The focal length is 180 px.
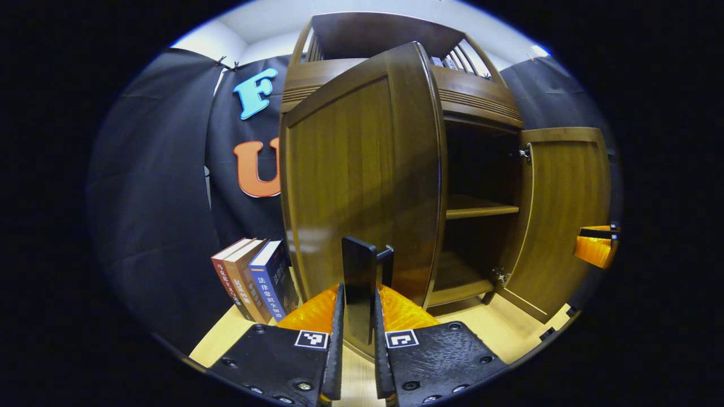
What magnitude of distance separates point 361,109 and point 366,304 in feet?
0.619

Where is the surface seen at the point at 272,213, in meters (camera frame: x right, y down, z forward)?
(-0.373, 0.041, 0.704)

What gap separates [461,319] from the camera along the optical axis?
14.56 inches

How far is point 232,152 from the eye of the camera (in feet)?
2.023

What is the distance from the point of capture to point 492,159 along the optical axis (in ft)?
1.326

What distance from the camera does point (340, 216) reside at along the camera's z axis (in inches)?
7.85

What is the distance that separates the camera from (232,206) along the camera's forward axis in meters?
0.674

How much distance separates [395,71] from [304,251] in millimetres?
314

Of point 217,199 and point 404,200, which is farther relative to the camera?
point 217,199

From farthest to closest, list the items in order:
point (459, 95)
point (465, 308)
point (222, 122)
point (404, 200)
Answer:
point (222, 122) → point (465, 308) → point (459, 95) → point (404, 200)

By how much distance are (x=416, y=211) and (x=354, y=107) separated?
127 millimetres

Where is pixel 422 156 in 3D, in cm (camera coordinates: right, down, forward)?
(4.3, -3.9, 11.6)

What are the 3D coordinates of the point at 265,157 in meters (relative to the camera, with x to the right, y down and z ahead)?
(-0.394, -0.223, 0.653)

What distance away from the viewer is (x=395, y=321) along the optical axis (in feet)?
0.261

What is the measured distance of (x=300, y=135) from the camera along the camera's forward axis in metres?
0.242

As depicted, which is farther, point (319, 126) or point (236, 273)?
point (236, 273)

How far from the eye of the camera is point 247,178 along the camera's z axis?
654 millimetres

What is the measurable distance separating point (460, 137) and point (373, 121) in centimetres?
40.2

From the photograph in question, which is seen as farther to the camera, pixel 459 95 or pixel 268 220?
pixel 268 220

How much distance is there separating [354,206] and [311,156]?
10.6 cm

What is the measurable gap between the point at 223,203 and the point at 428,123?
87.9 cm

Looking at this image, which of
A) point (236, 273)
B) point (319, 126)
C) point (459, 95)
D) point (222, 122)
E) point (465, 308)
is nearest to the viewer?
point (319, 126)

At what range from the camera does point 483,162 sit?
44.6 cm
